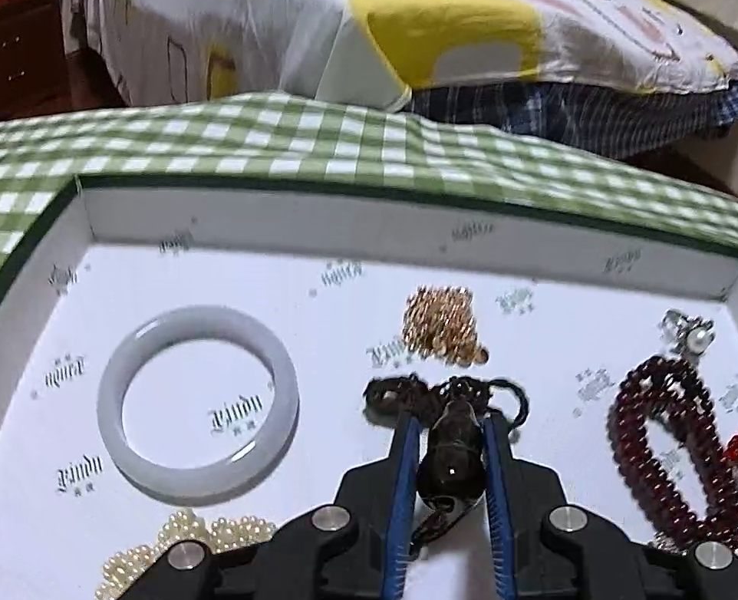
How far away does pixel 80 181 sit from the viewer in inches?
7.00

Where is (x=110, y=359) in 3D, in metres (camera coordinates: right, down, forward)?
(-0.092, 0.020, 0.147)

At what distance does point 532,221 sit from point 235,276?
122 millimetres

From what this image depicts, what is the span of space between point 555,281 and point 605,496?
0.100m

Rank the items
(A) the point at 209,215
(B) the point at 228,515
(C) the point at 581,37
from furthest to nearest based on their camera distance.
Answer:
(C) the point at 581,37
(A) the point at 209,215
(B) the point at 228,515

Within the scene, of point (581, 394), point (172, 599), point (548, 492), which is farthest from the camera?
point (581, 394)

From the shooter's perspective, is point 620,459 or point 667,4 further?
point 667,4

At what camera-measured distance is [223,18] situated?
0.437 meters

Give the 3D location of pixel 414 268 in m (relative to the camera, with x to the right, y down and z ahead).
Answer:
(0.019, -0.013, 0.196)

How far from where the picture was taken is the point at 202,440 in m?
0.139

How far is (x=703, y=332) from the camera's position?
165 mm

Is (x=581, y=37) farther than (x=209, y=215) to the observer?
Yes

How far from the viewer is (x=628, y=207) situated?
29.1cm

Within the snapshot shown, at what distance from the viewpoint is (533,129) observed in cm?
45.6

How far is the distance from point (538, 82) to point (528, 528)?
0.472 metres

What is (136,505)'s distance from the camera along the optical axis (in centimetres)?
12.2

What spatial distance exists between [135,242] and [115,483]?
0.361 feet

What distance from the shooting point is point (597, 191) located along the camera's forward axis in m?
0.300

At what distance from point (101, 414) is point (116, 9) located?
1183 millimetres

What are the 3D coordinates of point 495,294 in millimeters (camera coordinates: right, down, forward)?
(52, -3, 190)

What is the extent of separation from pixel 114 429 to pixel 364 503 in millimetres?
97

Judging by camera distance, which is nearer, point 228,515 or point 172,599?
point 172,599

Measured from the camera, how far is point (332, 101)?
0.345 metres
